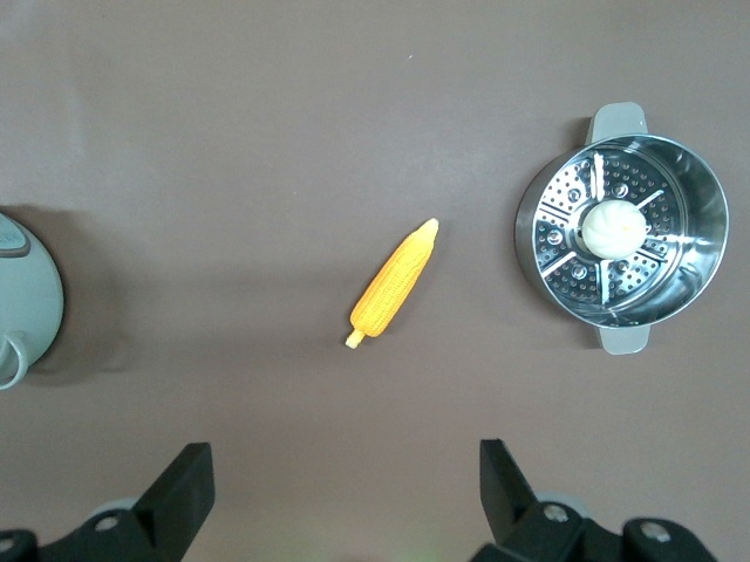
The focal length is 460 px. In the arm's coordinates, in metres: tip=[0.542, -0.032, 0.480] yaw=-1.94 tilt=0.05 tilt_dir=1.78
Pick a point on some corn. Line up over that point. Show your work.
Corn: at (391, 286)
Spot straight below the gripper: (380, 279)
Gap right in the picture ≈ 0.016 m
Gap up in the picture ≈ -0.008 m
Picture right, in the arm's axes = (cos(yaw), sin(yaw)) = (cos(-1.94), sin(-1.94)) = (-0.361, -0.933)
Picture up, in the arm's axes = (-sin(yaw), cos(yaw)) = (0.933, -0.361)
Move = gap right × picture right + gap up × picture up = 0.016 × (-0.361, -0.933) + (-0.008) × (0.933, -0.361) = (-0.013, -0.012) m
Goal = tip + move = (0.542, -0.032) + (-0.013, -0.012) = (0.529, -0.044) m
Length of the move = √((-0.013)² + (-0.012)²) = 0.018 m
Lined up to begin with (within 0.02 m)? 0.018 < 0.02, so yes
